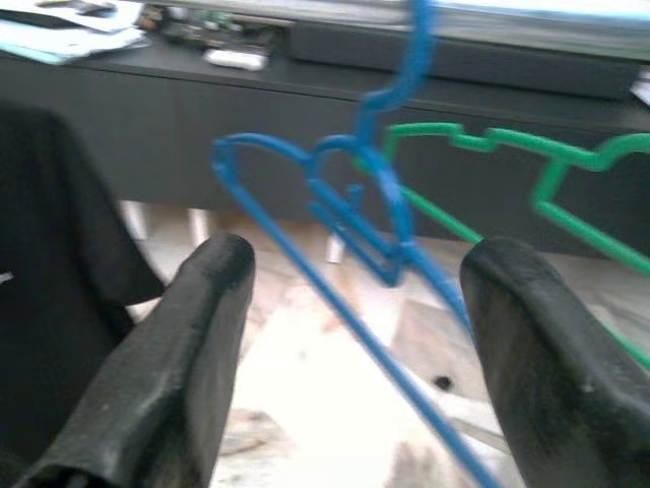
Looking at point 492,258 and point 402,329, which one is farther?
point 402,329

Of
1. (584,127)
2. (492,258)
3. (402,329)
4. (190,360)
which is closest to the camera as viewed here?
(190,360)

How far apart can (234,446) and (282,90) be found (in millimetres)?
712

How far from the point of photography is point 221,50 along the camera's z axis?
87.3cm

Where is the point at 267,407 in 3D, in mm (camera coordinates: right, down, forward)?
(-126, 343, 872)

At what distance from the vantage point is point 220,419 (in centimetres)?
7.5

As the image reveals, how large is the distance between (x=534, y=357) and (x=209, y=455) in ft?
0.188

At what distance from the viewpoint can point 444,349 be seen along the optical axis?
40.10 inches

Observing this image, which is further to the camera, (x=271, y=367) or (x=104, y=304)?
(x=271, y=367)

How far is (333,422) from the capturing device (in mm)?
859

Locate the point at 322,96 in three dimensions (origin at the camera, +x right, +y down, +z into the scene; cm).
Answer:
(-0.8, -29.5, 80.6)

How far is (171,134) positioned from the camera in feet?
2.871

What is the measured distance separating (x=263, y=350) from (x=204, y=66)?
25.18 inches

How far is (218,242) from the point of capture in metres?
0.096

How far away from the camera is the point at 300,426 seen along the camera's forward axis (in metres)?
0.849

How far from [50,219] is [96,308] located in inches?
4.78

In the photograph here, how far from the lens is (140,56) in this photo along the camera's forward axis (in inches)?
33.41

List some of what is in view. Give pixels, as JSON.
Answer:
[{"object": "blue hanger", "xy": [355, 219]}]
